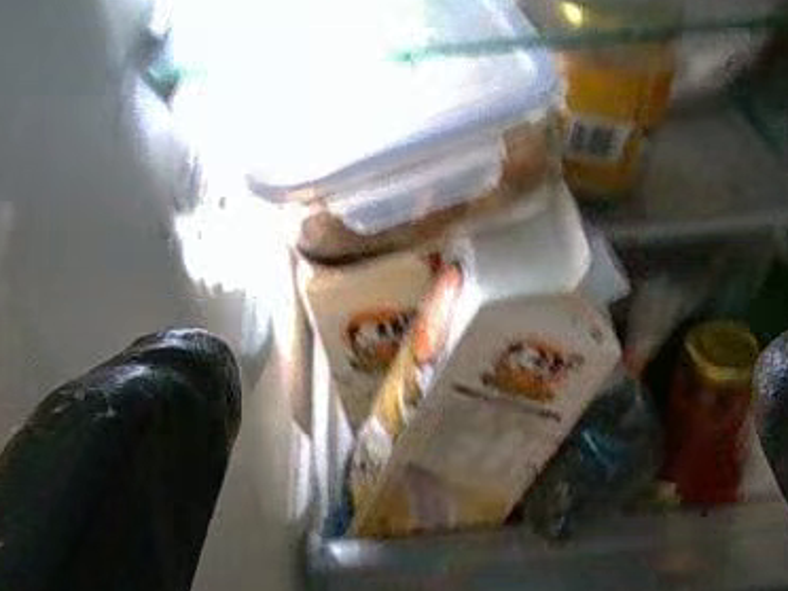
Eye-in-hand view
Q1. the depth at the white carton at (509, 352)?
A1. 0.354 metres

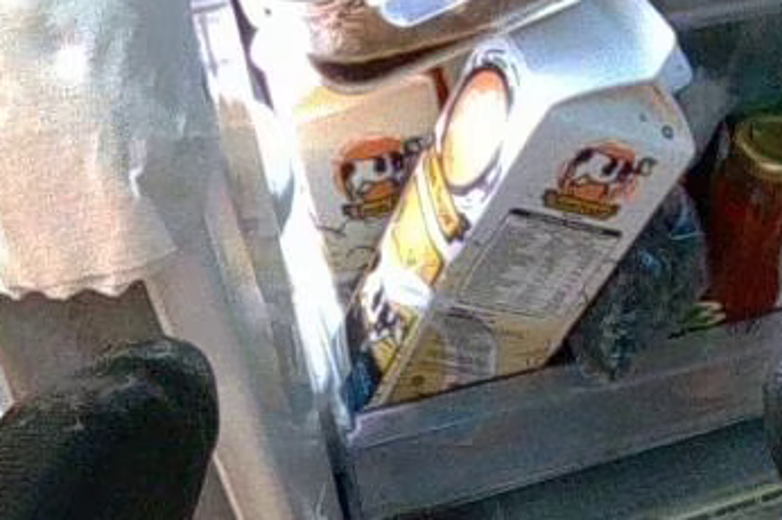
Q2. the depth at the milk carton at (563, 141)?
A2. 0.319 metres

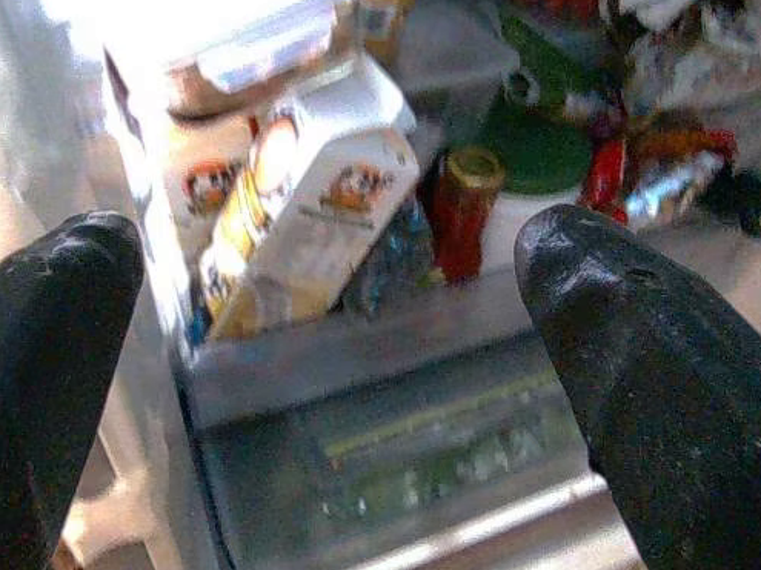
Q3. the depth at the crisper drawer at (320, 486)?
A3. 0.449 metres

